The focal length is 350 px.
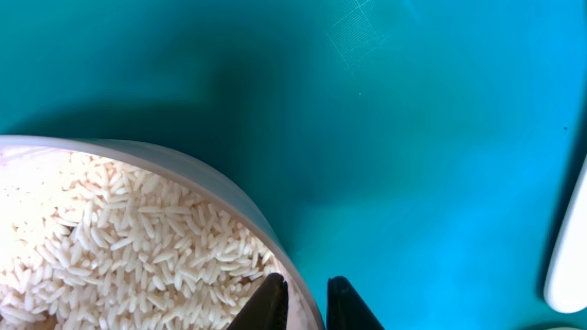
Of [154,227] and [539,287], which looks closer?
[154,227]

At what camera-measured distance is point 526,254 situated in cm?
13.4

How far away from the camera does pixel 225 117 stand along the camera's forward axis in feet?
0.37

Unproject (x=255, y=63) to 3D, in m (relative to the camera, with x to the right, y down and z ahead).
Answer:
(-0.012, -0.032, 0.108)

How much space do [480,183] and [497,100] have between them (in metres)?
0.03

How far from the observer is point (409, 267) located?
0.13m

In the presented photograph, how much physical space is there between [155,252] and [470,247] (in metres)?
0.12

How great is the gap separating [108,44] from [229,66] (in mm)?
35

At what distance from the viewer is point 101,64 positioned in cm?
10.5

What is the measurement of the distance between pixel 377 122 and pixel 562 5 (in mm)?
71

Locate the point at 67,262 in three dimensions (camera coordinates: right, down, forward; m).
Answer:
(-0.065, 0.028, 0.101)

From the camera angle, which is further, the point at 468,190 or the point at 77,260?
the point at 468,190

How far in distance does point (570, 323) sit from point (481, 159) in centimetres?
9.3

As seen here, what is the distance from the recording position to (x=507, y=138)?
12.0 centimetres

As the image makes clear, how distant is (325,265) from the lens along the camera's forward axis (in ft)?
0.43

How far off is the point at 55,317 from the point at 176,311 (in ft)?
0.11

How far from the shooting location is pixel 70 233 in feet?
0.34

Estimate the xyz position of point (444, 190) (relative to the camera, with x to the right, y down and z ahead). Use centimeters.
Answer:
(5.6, 0.9, 12.4)

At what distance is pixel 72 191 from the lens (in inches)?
4.07

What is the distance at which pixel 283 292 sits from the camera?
85 mm
